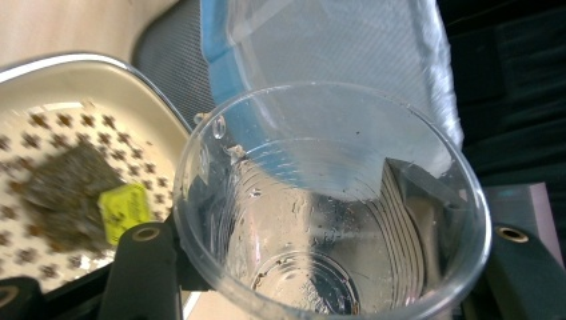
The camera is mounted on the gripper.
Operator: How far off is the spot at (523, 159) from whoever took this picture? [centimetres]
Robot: Around 203.9cm.
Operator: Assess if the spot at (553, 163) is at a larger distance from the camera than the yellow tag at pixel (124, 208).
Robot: Yes.
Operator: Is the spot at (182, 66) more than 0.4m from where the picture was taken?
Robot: No.
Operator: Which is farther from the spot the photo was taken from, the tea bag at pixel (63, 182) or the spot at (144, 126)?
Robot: The spot at (144, 126).
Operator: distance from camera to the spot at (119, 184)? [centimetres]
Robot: The spot at (119, 184) sits about 16.7cm away.
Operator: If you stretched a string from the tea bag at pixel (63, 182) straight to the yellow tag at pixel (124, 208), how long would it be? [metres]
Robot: I'd say 0.032m.
